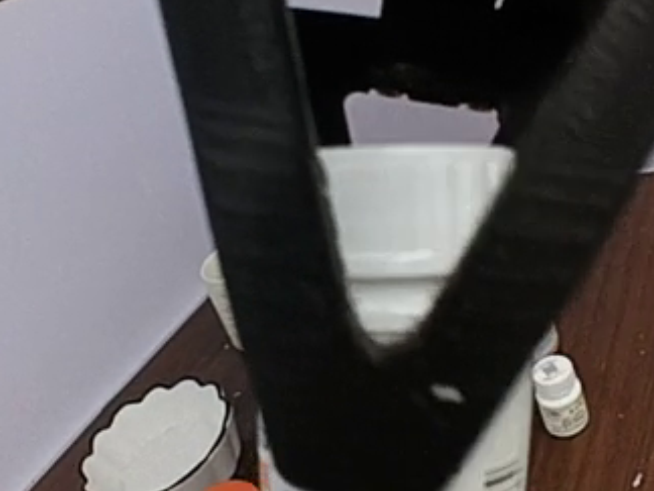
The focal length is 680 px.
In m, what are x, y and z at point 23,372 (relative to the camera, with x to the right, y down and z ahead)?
(-0.305, 0.131, 0.631)

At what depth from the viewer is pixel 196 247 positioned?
0.82 meters

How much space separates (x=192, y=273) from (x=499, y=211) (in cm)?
78.4

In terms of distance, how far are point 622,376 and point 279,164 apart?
43.6 centimetres

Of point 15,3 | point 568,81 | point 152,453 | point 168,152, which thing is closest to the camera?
point 568,81

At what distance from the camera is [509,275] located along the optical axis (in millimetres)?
53

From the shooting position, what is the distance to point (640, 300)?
48.1 centimetres

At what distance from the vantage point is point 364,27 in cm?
12.3

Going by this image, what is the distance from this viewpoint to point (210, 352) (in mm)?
680

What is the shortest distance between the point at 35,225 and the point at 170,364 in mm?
200

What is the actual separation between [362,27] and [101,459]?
502 mm

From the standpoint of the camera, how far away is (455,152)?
0.213 feet

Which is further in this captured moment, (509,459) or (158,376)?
(158,376)

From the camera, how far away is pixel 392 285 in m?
0.06

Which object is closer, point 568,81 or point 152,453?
point 568,81

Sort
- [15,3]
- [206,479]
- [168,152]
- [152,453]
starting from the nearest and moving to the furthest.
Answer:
1. [206,479]
2. [152,453]
3. [15,3]
4. [168,152]

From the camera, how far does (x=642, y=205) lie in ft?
1.91

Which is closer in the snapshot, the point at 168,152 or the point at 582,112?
the point at 582,112

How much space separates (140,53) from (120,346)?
1.124 feet

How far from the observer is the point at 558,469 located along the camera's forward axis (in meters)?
0.39

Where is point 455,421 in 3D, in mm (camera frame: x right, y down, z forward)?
(11, 15, 57)

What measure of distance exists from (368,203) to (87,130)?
71.1 centimetres

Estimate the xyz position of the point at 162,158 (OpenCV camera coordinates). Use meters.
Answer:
(-0.197, -0.101, 0.791)
